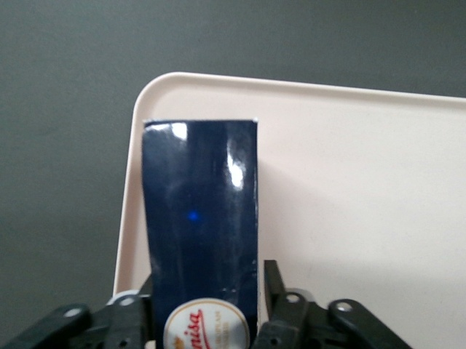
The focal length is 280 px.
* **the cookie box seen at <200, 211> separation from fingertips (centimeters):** 7.1
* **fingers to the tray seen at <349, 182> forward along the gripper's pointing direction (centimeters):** 5.1
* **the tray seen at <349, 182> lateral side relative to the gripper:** right
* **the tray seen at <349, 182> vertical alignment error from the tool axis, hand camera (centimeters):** up: 4.1
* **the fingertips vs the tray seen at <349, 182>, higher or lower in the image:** lower
